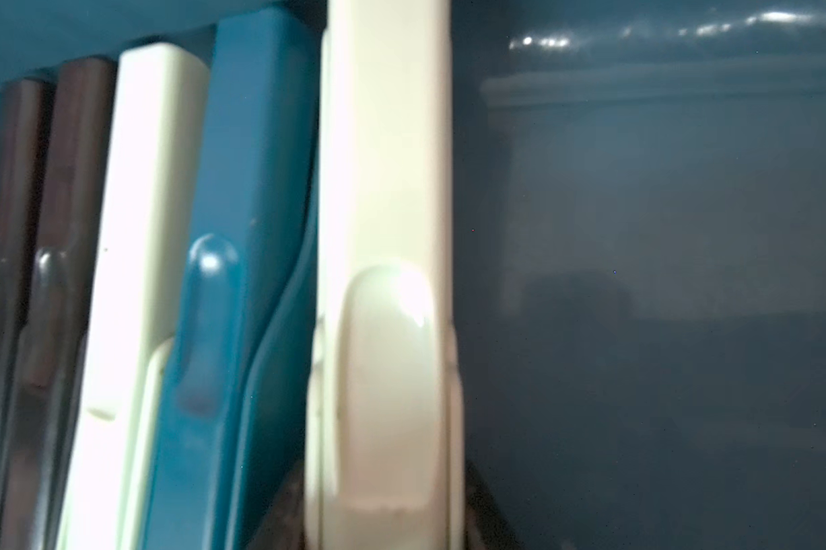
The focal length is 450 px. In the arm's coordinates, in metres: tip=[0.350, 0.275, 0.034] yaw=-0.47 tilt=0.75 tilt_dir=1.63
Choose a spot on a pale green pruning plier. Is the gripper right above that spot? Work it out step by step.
Pale green pruning plier: at (386, 175)
Going straight down, the gripper lands at: (385, 485)
Error right in the image: about 0.010 m
Error up in the image: about 0.055 m
Image right, in the arm's axes = (cos(yaw), sin(yaw)) = (cos(-0.47), sin(-0.47)) = (0.892, -0.453)
Image up, in the arm's axes = (-sin(yaw), cos(yaw)) = (0.453, 0.892)
Move = error right * image right + error up * image up = 0.010 * (0.892, -0.453) + 0.055 * (0.453, 0.892) = (0.034, 0.045) m
Goal = tip + move = (0.350, 0.275) + (0.034, 0.045) = (0.384, 0.320) m
Distance to move = sqrt(0.034^2 + 0.045^2) = 0.056 m
Lined up (within 0.02 m)? 0.056 >= 0.02, so no
